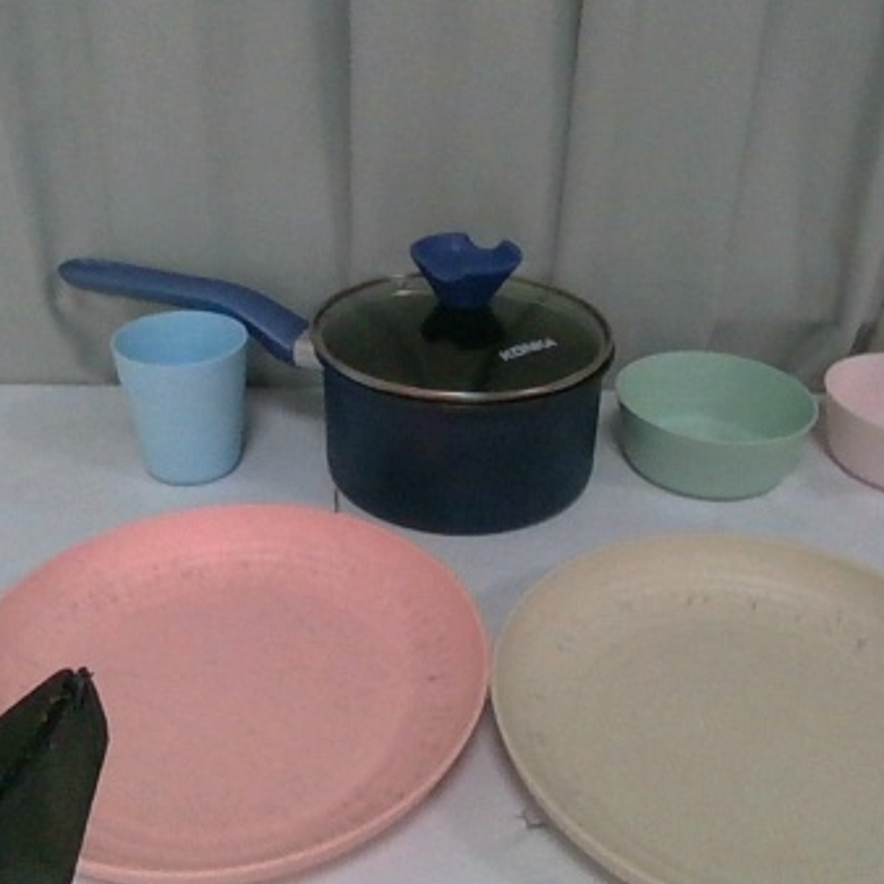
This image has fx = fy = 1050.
Question: if the hand moves 10 centimeters straight ahead, does it still fall short of the pink plate located at x=223, y=681
Answer: Yes

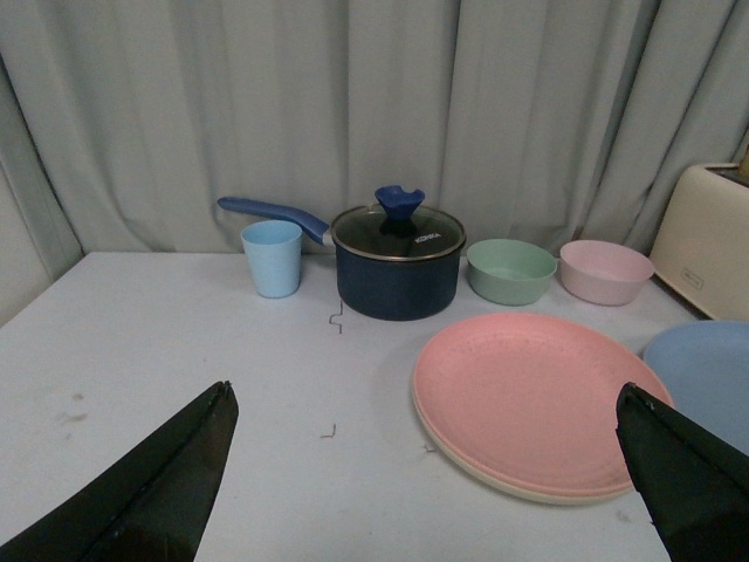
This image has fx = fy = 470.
Question: if the hand moves 10 centimeters straight ahead, does it still fall short of the pink plate located at x=533, y=397
Answer: Yes

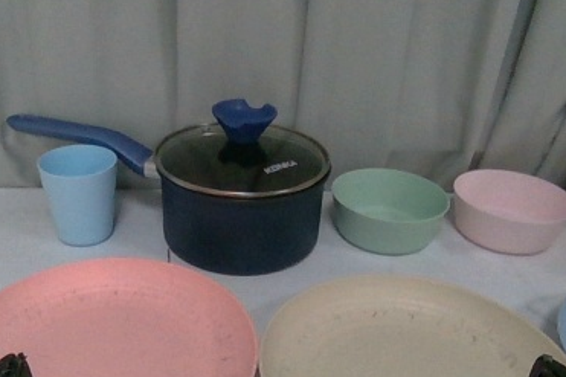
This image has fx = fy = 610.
Question: if the hand moves 60 centimeters straight ahead, does it still fall short of the pink plate located at x=102, y=362
Answer: No

